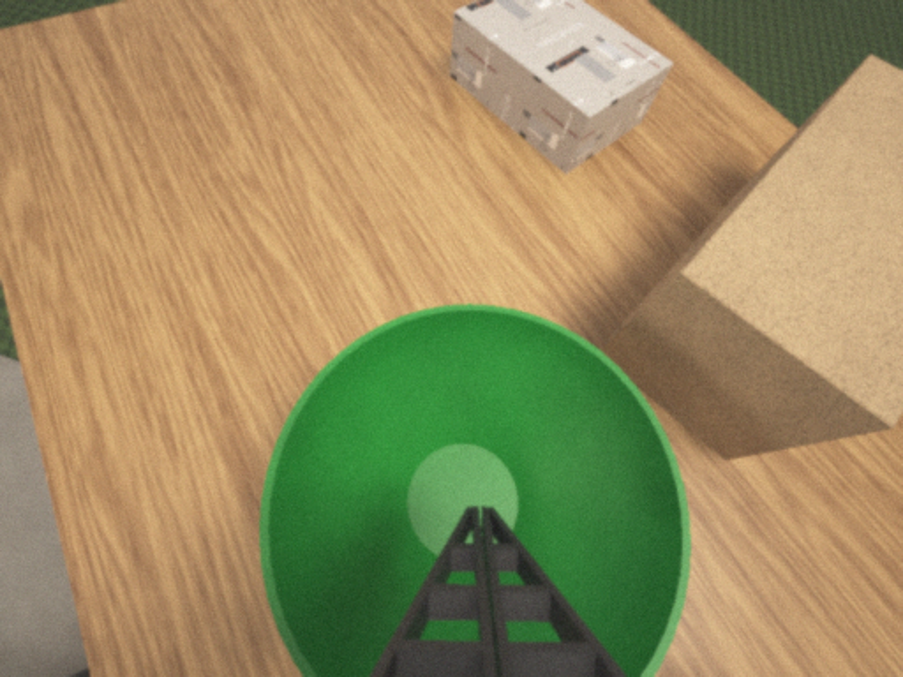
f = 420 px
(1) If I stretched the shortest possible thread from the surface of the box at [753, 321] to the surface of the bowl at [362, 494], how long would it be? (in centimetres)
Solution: 4.8
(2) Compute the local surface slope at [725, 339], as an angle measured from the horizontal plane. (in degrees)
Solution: 90
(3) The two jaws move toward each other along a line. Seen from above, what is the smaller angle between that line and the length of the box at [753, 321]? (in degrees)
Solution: 47
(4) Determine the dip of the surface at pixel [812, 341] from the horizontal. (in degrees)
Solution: 0
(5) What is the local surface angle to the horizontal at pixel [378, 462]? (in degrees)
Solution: 50
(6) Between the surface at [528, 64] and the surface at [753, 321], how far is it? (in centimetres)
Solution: 26.0
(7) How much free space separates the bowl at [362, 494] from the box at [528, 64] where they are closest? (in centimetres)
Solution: 19.1
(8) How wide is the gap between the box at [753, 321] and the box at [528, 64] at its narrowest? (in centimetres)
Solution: 10.7
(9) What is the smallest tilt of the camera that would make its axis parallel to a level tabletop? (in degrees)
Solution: 67
